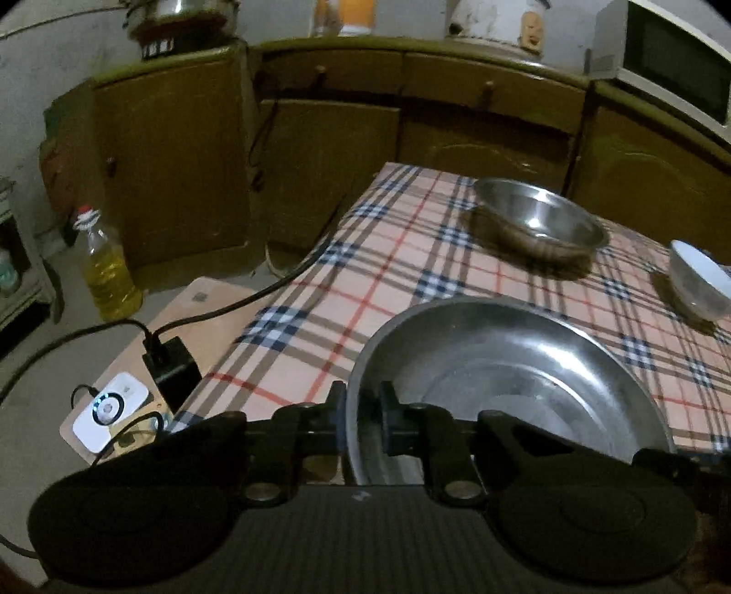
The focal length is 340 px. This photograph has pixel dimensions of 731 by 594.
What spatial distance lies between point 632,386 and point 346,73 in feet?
2.359

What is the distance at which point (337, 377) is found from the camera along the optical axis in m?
0.190

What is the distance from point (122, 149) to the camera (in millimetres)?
604

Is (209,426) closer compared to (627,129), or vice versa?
(209,426)

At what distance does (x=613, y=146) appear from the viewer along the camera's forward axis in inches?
18.71

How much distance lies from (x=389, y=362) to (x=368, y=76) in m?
0.640

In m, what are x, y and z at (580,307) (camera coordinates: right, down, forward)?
(0.198, -0.004, 0.270)

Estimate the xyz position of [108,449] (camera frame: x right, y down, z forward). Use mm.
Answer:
(-227, 122, 221)

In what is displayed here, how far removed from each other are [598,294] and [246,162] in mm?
815

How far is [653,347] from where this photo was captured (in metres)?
0.235

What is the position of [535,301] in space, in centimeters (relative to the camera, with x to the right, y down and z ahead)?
(14.8, -0.9, 27.0)

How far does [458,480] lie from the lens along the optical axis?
0.208 feet

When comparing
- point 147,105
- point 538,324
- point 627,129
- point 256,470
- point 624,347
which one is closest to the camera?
point 256,470

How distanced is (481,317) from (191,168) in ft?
2.650

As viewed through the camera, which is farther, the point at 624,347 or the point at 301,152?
the point at 301,152

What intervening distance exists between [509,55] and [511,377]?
2.028ft

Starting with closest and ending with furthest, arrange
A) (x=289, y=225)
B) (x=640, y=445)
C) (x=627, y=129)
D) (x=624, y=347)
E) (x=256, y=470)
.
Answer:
(x=256, y=470), (x=640, y=445), (x=624, y=347), (x=627, y=129), (x=289, y=225)

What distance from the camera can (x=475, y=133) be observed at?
0.587 metres

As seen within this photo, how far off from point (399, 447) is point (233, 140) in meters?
0.853

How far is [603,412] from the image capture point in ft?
0.551

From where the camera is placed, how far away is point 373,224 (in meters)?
0.332

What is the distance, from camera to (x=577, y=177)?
1.806ft

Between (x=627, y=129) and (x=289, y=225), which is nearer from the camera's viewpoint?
(x=627, y=129)
